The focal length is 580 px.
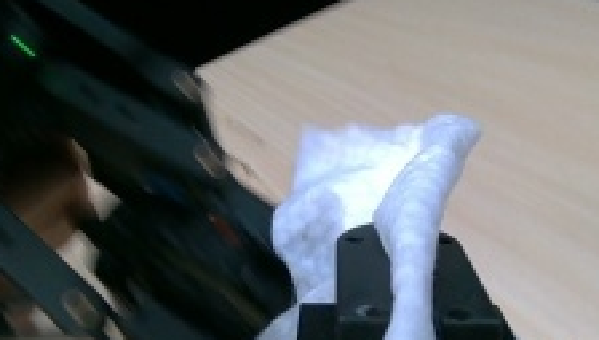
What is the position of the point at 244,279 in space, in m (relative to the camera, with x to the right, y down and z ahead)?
(-0.013, 0.026, 0.138)

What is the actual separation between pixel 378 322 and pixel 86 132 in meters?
0.103

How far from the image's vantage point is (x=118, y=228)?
0.156 meters

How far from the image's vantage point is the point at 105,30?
0.152 metres

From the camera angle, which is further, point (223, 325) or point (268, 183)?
point (268, 183)

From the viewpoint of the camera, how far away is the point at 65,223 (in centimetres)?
18.5

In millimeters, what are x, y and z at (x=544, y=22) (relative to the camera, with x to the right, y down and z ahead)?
(197, -118, 469)

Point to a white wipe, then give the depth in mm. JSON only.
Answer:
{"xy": [397, 309], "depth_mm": 78}

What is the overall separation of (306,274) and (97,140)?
2.77 inches

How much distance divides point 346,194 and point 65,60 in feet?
0.273

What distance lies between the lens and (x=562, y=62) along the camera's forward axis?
41.0 centimetres

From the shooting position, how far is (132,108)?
5.80 inches

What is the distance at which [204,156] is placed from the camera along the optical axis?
14.7 cm

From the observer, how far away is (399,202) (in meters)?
0.098

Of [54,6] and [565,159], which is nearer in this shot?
[54,6]

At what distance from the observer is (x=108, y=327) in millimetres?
125

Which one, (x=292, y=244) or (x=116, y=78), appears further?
(x=116, y=78)
